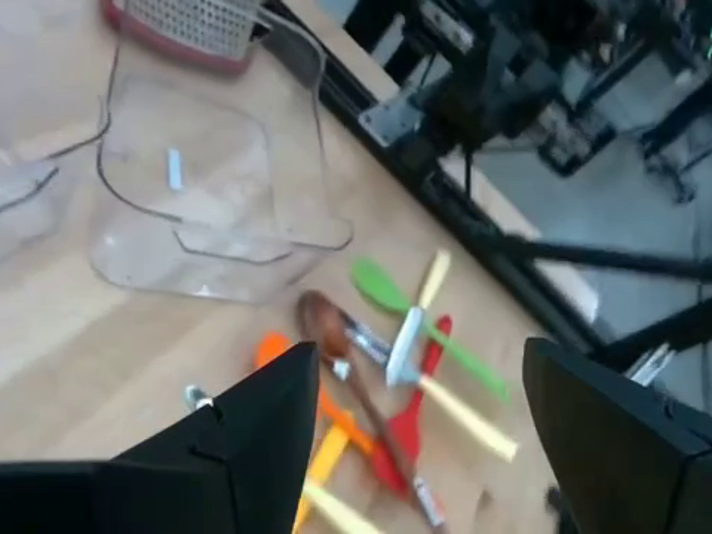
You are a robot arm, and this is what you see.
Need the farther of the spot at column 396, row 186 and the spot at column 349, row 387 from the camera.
the spot at column 396, row 186
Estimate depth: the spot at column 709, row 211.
~3.912 m
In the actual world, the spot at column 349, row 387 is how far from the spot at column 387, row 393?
~0.041 m
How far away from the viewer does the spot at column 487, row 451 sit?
~0.450 m
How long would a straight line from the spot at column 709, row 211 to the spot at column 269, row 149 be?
~4.604 m
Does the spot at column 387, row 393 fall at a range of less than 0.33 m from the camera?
no
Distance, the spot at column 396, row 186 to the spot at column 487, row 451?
~0.320 m
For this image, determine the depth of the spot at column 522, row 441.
~0.483 m
